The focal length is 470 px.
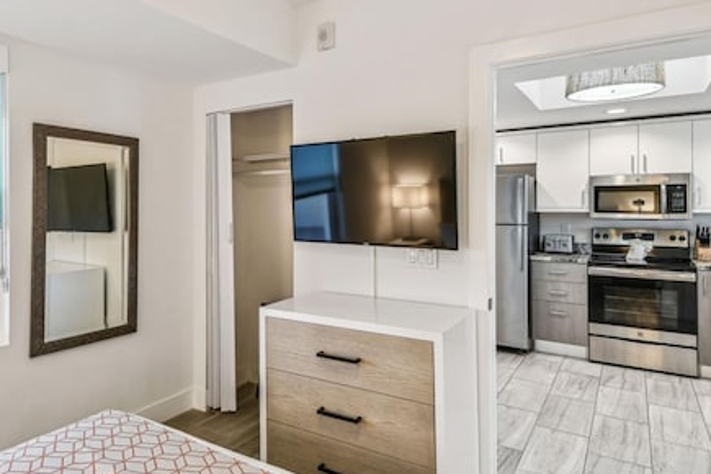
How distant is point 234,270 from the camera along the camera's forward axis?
3382mm

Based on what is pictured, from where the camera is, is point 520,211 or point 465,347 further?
point 520,211

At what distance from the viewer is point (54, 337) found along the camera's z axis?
2481 mm

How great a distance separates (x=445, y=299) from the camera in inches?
94.3

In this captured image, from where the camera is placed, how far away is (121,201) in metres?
2.79

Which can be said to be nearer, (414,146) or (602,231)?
(414,146)

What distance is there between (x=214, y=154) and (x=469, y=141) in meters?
1.74

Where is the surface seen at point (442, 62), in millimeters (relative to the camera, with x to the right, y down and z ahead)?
(424, -868, 2331)

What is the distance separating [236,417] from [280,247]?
139 centimetres

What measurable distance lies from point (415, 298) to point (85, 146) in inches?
79.0

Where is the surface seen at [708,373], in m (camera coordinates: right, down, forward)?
(2.85, 1.09, 4.16)

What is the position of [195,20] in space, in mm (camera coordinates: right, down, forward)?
(-745, -1006, 2088)

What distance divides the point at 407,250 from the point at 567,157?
3218 millimetres

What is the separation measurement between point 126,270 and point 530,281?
12.3 feet

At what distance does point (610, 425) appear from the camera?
3272 mm

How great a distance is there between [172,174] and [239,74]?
2.68 ft

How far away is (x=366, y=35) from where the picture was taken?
2.53 meters

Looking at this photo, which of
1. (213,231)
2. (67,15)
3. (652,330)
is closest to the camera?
(67,15)

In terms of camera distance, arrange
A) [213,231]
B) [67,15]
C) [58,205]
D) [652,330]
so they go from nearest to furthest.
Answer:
[67,15], [58,205], [213,231], [652,330]

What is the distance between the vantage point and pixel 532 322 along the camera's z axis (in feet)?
16.0

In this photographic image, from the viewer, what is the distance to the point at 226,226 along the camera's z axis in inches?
124

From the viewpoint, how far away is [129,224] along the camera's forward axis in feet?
9.26
